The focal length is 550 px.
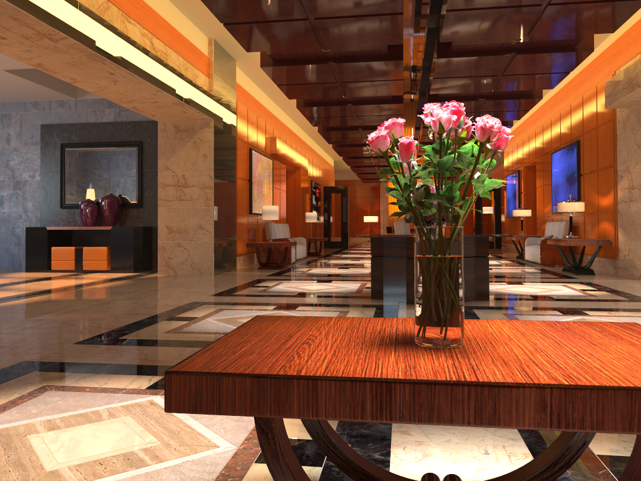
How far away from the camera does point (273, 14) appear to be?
6.39m

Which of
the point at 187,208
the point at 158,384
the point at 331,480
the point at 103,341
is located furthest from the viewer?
the point at 187,208

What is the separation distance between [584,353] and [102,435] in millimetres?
1830

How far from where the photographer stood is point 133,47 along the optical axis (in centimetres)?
684

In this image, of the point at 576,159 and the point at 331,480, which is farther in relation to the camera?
the point at 576,159

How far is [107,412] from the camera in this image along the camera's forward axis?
248 cm

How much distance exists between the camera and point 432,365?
1.15 m

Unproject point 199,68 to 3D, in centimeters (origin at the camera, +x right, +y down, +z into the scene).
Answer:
(-203, -252, 933)

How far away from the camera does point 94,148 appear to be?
11208 mm

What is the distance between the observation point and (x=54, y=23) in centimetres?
530

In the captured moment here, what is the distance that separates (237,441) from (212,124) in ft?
26.9

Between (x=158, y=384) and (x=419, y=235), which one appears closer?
(x=419, y=235)

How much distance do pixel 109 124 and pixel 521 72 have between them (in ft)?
25.6

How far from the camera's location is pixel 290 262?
475 inches

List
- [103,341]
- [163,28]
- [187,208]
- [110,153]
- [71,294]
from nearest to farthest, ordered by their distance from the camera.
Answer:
[103,341], [71,294], [163,28], [187,208], [110,153]

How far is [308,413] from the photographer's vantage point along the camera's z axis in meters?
1.07

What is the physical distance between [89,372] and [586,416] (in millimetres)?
2876

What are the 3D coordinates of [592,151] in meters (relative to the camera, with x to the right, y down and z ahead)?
(5.17, -1.26, 10.54)

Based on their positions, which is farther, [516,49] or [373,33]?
[516,49]

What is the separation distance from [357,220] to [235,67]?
76.1 feet

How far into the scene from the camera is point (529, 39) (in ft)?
24.9

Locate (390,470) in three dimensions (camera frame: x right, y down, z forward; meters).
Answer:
(0.24, 0.85, 1.88)

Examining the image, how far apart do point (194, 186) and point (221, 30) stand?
2.71 meters
